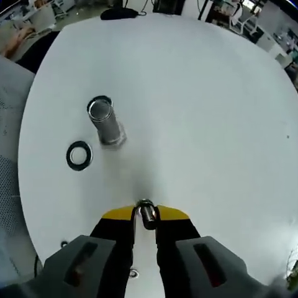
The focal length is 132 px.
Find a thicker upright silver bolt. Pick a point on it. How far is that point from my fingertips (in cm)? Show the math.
Where the fingertips would meet: at (150, 202), depth ≈ 12.8 cm
Thicker upright silver bolt: at (102, 120), depth ≈ 8.9 cm
Ahead = object depth - fingertip depth = 8.9 - 12.8 = -3.9 cm
Right of the fingertips ≈ -3.8 cm
Down from the fingertips ≈ -7.6 cm
Straight-line distance = sqrt(ahead^2 + right^2 + down^2) = sqrt((-3.9)^2 + (-3.8)^2 + (-7.6)^2) = 9.3 cm
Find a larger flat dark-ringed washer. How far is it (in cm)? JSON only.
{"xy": [80, 154], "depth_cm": 14.8}
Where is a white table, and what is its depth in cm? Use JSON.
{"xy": [212, 124], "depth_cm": 16.5}
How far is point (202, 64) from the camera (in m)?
0.195
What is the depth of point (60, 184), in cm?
13.9
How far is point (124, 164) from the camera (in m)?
0.148
